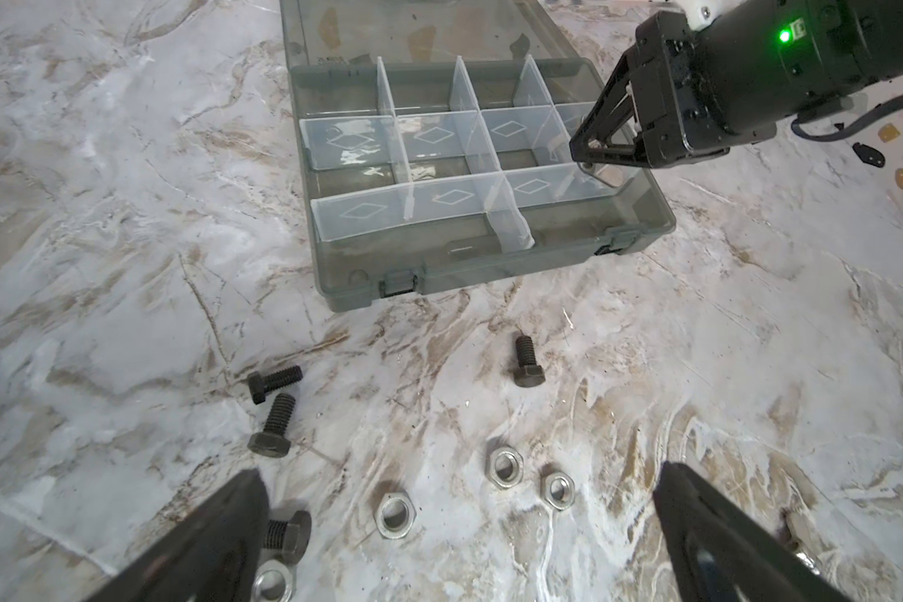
<question>From the wrist camera's view, if the gripper slides right, is it moving away from or toward the matte black hex screw at (261, 384)?</question>
<answer>away from</answer>
<question>Seen through the back of a slide of this image, which side holds the matte black hex screw at (261, 384), right or left?</question>
<answer>right</answer>
